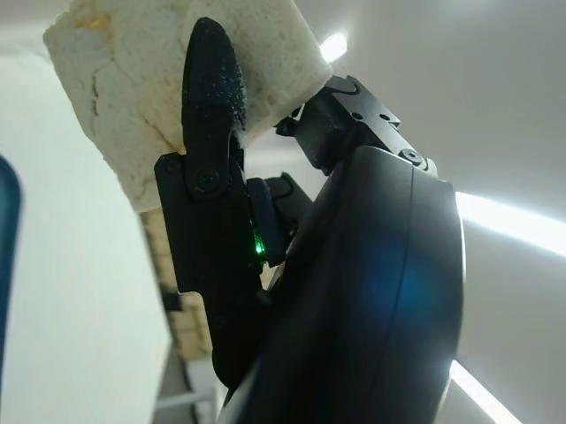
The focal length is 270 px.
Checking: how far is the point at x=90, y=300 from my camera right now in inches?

14.6 inches.

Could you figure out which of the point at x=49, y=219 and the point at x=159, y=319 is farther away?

The point at x=159, y=319.

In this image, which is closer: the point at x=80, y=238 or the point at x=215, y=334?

The point at x=215, y=334.

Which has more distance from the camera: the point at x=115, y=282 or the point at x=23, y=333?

The point at x=115, y=282.

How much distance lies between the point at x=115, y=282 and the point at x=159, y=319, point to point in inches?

9.4 inches.

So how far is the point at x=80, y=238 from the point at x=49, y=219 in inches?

2.7 inches.

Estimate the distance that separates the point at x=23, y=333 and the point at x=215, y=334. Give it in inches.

11.7 inches.

